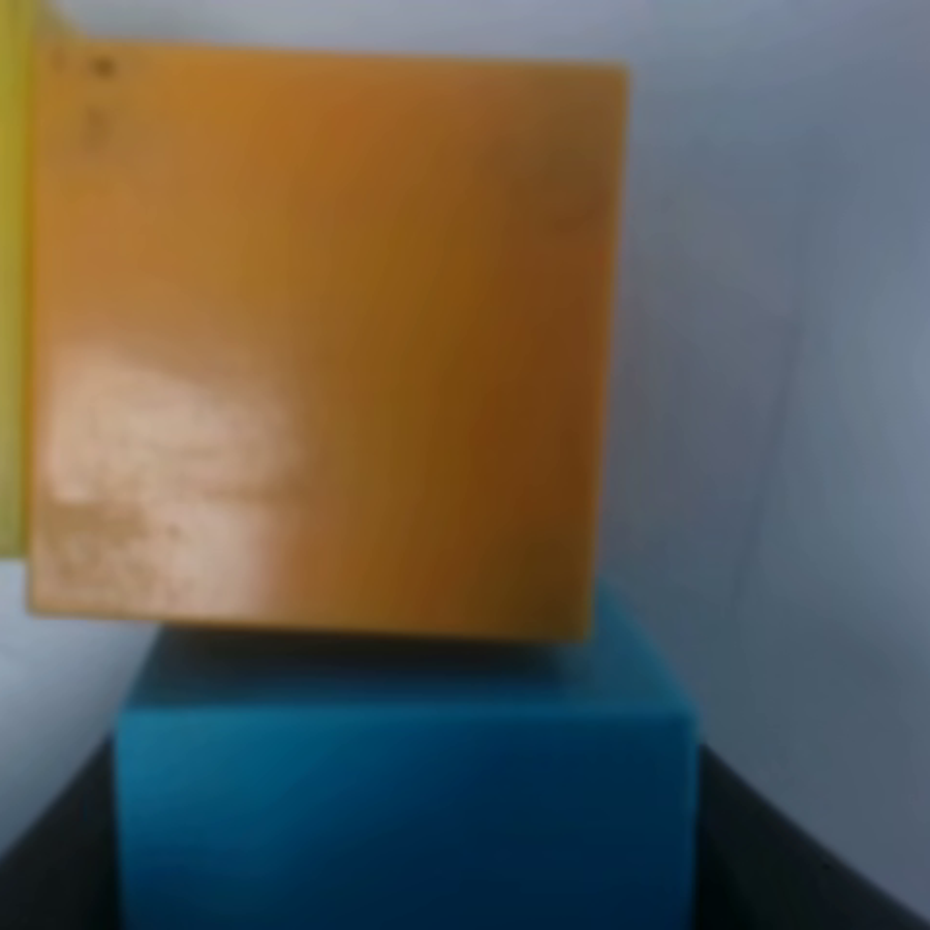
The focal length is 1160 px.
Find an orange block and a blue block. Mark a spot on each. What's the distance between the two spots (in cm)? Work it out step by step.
Orange block: pixel (318, 340), depth ≈ 8.9 cm
Blue block: pixel (403, 806), depth ≈ 9.3 cm
Offset in the image plane ≈ 3.7 cm
Depth offset = 9.3 - 8.9 = 0.4 cm
Total distance = √(offset in the image plane² + depth offset²) = √(3.7² + 0.4²) = 3.7 cm
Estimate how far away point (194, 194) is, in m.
0.09
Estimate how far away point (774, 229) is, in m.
0.12
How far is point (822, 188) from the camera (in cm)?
11.9
